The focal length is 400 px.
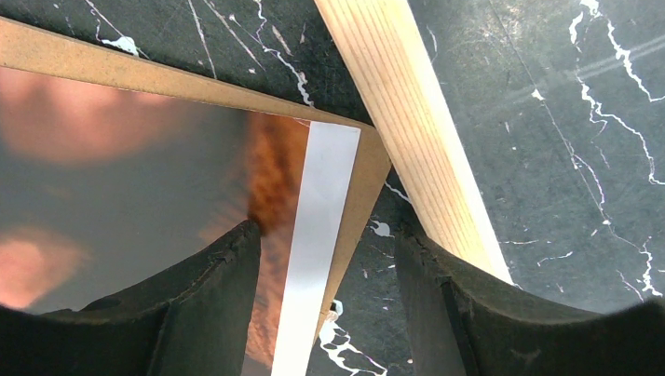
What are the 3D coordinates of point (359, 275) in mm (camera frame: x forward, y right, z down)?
(165, 11, 36)

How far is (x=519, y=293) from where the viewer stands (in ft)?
0.271

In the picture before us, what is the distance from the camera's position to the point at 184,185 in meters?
0.143

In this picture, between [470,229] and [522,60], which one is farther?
[470,229]

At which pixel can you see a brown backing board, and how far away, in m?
(369, 173), 0.137 m

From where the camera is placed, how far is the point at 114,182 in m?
0.144

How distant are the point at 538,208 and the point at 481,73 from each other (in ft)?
0.182

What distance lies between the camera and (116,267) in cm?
16.7

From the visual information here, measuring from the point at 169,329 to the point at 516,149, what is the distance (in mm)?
113

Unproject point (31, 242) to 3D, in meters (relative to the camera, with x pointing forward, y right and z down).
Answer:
(0.162, -0.123, 0.022)

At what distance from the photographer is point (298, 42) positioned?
0.116 meters

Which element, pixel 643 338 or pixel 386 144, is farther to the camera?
pixel 386 144

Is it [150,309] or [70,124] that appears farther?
[70,124]

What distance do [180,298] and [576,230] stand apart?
0.137 m

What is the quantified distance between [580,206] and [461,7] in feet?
0.270

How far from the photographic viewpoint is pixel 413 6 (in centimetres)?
10.9

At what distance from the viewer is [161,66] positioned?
120 millimetres

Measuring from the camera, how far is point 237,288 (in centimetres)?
11.3
